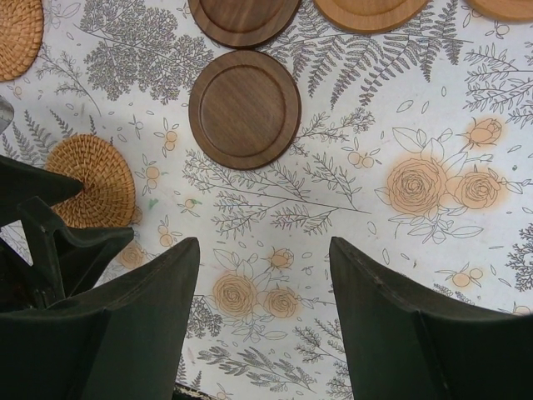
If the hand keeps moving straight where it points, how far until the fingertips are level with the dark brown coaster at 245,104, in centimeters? 13.7 cm
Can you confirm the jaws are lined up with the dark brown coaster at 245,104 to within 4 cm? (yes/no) yes
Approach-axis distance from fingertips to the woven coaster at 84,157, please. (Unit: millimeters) 137 mm
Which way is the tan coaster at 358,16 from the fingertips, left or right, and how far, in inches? 2.5 in right
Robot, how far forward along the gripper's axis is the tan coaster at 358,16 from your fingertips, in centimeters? 15.9 cm
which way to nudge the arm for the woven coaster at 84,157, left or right left
